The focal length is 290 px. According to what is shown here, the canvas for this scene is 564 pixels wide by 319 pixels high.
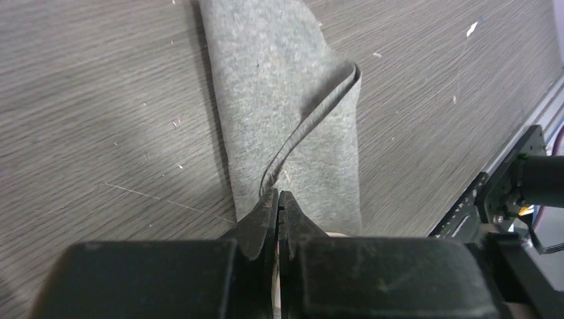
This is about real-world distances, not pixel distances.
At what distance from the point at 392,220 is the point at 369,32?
0.156 metres

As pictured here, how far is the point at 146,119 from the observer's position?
0.142 meters

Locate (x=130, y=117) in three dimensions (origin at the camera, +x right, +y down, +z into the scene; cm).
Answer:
(-7.3, -2.1, 13.8)

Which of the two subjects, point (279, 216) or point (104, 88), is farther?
point (104, 88)

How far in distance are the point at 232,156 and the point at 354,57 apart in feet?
0.414

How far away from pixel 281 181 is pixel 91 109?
10.4cm

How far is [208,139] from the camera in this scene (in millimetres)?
159

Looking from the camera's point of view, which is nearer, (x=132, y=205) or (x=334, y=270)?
(x=334, y=270)

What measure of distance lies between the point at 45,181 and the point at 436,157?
0.985ft

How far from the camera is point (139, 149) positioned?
5.51 inches

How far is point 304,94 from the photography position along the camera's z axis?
187 millimetres

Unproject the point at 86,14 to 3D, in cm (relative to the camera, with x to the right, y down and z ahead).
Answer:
(-8.8, -6.6, 12.8)

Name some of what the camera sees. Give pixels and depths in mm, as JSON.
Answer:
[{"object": "grey underwear", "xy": [286, 87], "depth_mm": 178}]

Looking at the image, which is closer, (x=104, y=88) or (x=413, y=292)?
(x=413, y=292)

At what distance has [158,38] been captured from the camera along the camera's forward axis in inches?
5.68

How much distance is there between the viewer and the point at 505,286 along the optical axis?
0.131 m

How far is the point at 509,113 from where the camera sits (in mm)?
374

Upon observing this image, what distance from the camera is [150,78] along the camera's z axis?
14.2cm
